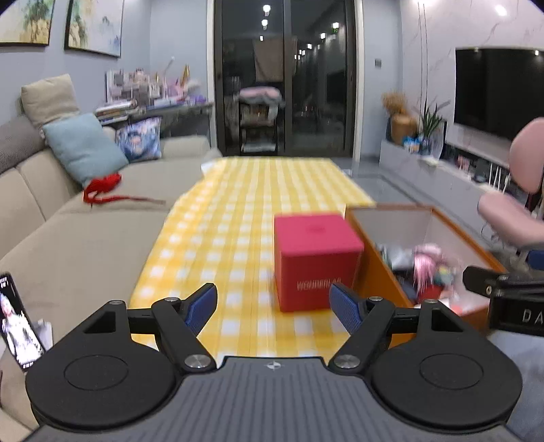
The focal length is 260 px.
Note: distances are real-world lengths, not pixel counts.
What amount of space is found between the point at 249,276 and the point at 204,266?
0.316 feet

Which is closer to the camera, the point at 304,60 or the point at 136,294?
the point at 136,294

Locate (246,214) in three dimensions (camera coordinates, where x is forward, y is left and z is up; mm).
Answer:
(685, 71, 35)

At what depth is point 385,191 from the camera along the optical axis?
197.6 cm

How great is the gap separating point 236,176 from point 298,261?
71.3 centimetres

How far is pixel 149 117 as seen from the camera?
151.3 centimetres

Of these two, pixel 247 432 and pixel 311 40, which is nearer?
pixel 247 432

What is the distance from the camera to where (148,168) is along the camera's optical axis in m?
1.16

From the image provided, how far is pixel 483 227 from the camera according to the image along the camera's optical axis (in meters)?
1.21

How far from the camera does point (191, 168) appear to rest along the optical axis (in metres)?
1.14

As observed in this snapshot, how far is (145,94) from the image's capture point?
1752 mm

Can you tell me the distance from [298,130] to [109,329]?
309.0 centimetres

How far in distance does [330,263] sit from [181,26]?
9.884ft

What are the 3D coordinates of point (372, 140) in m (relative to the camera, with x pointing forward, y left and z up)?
(2.779, -1.194, 1.043)

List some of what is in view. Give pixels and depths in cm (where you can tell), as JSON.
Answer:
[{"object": "yellow checked tablecloth", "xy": [238, 211], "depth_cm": 69.7}, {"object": "lit phone", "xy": [17, 323]}, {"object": "red cloth", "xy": [102, 187], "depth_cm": 81.5}, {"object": "closed red box", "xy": [316, 258], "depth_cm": 32.0}, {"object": "beige sofa", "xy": [85, 238], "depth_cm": 57.4}]

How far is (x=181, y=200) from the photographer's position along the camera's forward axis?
0.76 meters

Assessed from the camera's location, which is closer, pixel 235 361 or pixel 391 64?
pixel 235 361

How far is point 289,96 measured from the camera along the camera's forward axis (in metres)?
2.58
